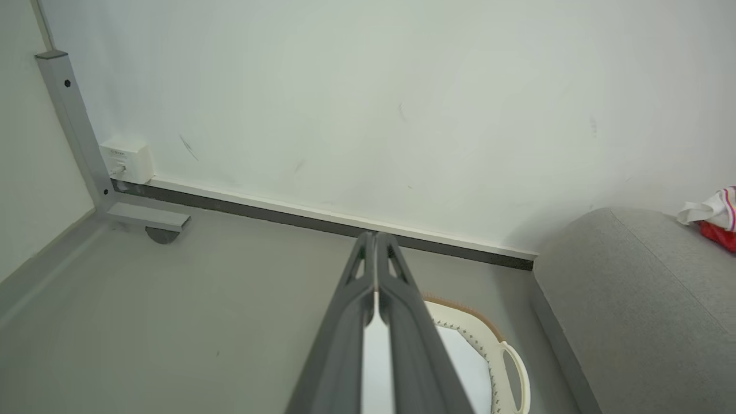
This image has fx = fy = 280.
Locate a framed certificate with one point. I don't see a framed certificate.
Point to the cream basket, then give the depth in cm. 489,356, 48.3 centimetres
Could you estimate how far the surface at 573,261 is from the camera? Tell me briefly. The camera is 58.2 centimetres from the surface at 573,261.
Give the depth of the surface at 208,377 relative to the camera. Tell me briefly. Maybe 46.1 centimetres.
From where this photo was taken, how far away is the grey seat? Tell me briefly. Its depth is about 43.4 centimetres.
Tell me which of the surface at 533,240 and the caster is more distant from the lens. Tell me briefly. the surface at 533,240
